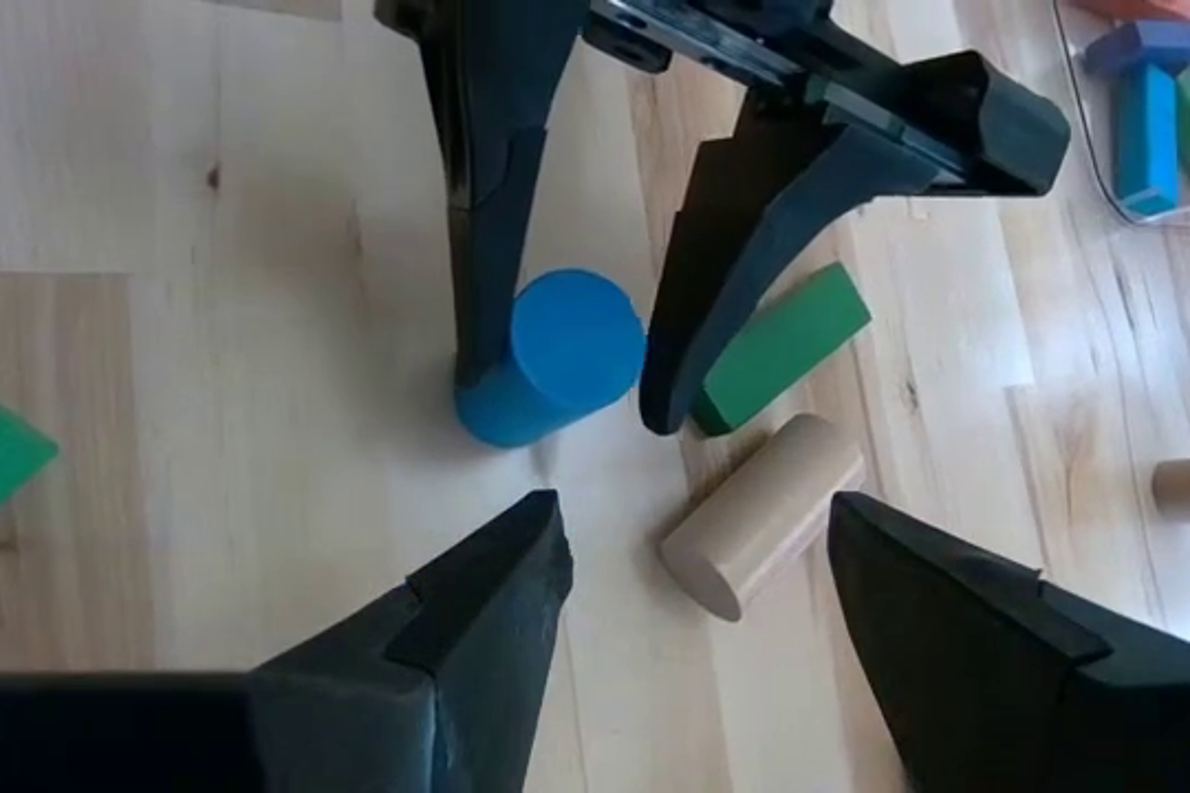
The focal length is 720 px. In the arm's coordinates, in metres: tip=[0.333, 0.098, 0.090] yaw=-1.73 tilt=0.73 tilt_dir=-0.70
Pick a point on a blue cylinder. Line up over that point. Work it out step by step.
Blue cylinder: pixel (569, 371)
Where the gripper would land: (536, 548)
Error right in the picture ≈ -0.012 m, after correcting for the viewing angle (in raw pixels, the point is right of the landing spot)
Error up in the picture ≈ 0.031 m
Picture right, in the arm's axes = (cos(yaw), sin(yaw)) = (cos(-1.73), sin(-1.73)) = (-0.159, -0.987)
Picture up, in the arm's axes = (-sin(yaw), cos(yaw)) = (0.987, -0.159)
Move = error right × picture right + error up × picture up = -0.012 × (-0.159, -0.987) + 0.031 × (0.987, -0.159) = (0.033, 0.007) m
Target = tip + move = (0.333, 0.098) + (0.033, 0.007) = (0.366, 0.105) m
Distance to move = √(0.033² + 0.007²) = 0.034 m
Lined up to begin with (within 0.02 m)? 0.034 ≥ 0.02, so no
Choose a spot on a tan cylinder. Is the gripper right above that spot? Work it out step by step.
Tan cylinder: pixel (750, 529)
Where the gripper would land: (536, 548)
Error right in the picture ≈ 0.053 m
Error up in the picture ≈ 0.004 m
Picture right, in the arm's axes = (cos(yaw), sin(yaw)) = (cos(-1.73), sin(-1.73)) = (-0.159, -0.987)
Picture up, in the arm's axes = (-sin(yaw), cos(yaw)) = (0.987, -0.159)
Move = error right × picture right + error up × picture up = 0.053 × (-0.159, -0.987) + 0.004 × (0.987, -0.159) = (-0.004, -0.053) m
Target = tip + move = (0.333, 0.098) + (-0.004, -0.053) = (0.329, 0.045) m
Distance to move = √((-0.004)² + (-0.053)²) = 0.053 m
Lined up (within 0.02 m)? 0.053 ≥ 0.02, so no
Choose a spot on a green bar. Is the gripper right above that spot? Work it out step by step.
Green bar: pixel (809, 322)
Where the gripper would land: (536, 548)
Error right in the picture ≈ 0.084 m
Error up in the picture ≈ 0.073 m
Picture right, in the arm's axes = (cos(yaw), sin(yaw)) = (cos(-1.73), sin(-1.73)) = (-0.159, -0.987)
Picture up, in the arm's axes = (-sin(yaw), cos(yaw)) = (0.987, -0.159)
Move = error right × picture right + error up × picture up = 0.084 × (-0.159, -0.987) + 0.073 × (0.987, -0.159) = (0.059, -0.095) m
Target = tip + move = (0.333, 0.098) + (0.059, -0.095) = (0.392, 0.003) m
Distance to move = √(0.059² + (-0.095)²) = 0.112 m
Lined up (within 0.02 m)? 0.112 ≥ 0.02, so no
